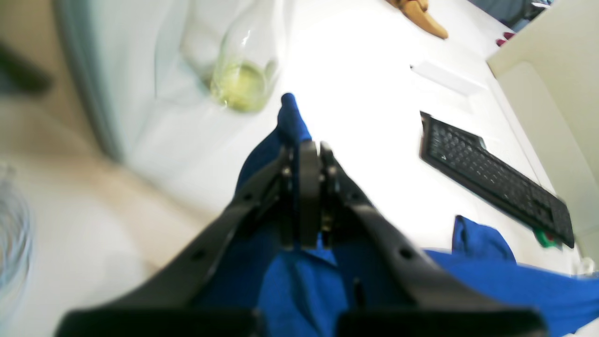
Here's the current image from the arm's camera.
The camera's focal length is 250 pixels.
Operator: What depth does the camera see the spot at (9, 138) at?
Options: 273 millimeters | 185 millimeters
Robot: 273 millimeters
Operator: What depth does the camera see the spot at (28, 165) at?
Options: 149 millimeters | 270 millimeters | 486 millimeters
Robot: 270 millimeters
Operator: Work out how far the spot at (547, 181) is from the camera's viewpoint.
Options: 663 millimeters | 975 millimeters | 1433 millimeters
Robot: 663 millimeters
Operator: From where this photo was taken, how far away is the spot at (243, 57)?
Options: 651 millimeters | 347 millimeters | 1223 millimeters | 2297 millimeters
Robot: 347 millimeters
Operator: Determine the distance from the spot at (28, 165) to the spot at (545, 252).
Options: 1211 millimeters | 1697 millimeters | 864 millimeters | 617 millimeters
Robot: 864 millimeters
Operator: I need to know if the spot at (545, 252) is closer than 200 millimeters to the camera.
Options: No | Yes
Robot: No
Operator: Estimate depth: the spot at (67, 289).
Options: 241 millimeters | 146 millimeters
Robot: 241 millimeters
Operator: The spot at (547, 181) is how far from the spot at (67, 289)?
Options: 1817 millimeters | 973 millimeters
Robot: 973 millimeters
